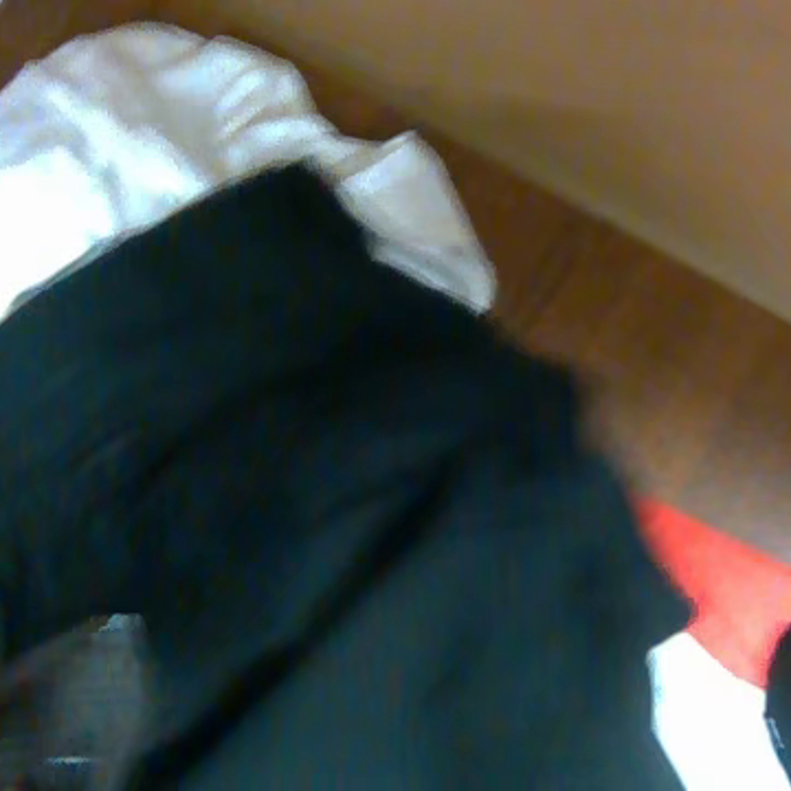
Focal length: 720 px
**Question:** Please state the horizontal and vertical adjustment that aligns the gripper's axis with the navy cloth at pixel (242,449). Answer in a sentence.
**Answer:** Move 10 cm to the left and 9 cm down.

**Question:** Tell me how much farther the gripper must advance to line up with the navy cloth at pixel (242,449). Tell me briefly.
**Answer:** Around 22 cm forward.

